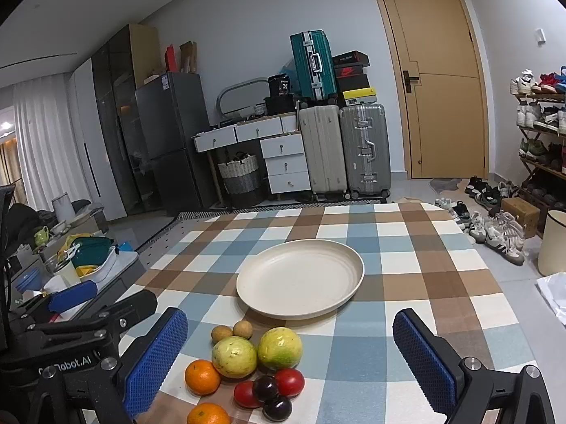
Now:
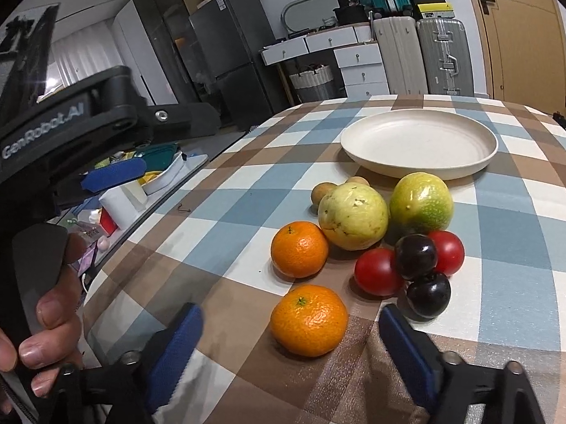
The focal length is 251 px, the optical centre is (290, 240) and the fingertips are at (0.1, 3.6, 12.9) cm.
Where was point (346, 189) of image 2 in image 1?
[226, 344]
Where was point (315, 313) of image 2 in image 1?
[208, 420]
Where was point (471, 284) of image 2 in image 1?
[315, 397]
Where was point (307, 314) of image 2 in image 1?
[204, 420]
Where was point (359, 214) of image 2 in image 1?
[233, 362]
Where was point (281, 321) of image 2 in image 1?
[192, 423]
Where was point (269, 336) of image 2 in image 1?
out of view
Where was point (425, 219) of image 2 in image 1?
[277, 362]
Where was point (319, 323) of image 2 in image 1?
out of view
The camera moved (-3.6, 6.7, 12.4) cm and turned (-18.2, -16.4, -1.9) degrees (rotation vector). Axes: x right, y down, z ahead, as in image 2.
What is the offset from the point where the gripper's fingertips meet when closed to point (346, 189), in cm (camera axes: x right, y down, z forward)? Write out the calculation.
Same point in image 1: (226, 344)
Lens distortion: too large to triangulate
Estimated depth ~ 18.3 cm
Right of the camera ~ 4.3 cm
Down from the camera ~ -3.9 cm
From the fingertips = (right, down, depth) - fingertips = (4.3, -3.9, 18.3) - (0.1, 3.6, 12.9) = (4.2, -7.5, 5.4) cm
Would the fingertips close on that exact spot? no
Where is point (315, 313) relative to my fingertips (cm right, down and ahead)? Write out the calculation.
Same point in image 1: (208, 420)
Lens distortion: too large to triangulate
Estimated depth ~ 14.1 cm
Right of the camera = (x - centre x) * depth / focal length = (315 - 290) * 14.1 / 251 = 1.4 cm
Down from the camera = (y - centre y) * depth / focal length = (313 - 240) * 14.1 / 251 = 4.1 cm
From the fingertips = (right, down, depth) - fingertips = (1.4, 4.1, 14.1) - (0.1, 3.6, 12.9) = (1.3, 0.5, 1.2) cm
Would the fingertips close on that exact spot? maybe
